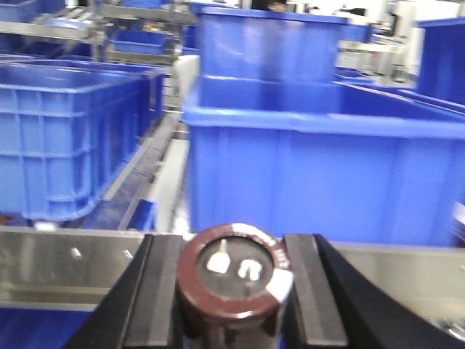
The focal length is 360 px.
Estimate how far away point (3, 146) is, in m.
0.409
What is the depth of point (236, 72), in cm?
87.1
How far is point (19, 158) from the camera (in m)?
0.416
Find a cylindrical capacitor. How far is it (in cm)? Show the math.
Location: (235, 274)
Edges: (179, 286), (291, 286)
Apparent size = 291 - 179 = 112 px
True size: about 2.8 cm
Depth = focal length * true size / apparent size = 360 * 2.8 / 112 = 9.0 cm
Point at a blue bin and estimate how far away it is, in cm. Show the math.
Location: (283, 46)
Edges: (197, 39), (337, 51)
Apparent size = sqrt((337 - 197)^2 + (51 - 39)^2) = 141 px
True size: about 33.9 cm
Depth = focal length * true size / apparent size = 360 * 33.9 / 141 = 86.6 cm
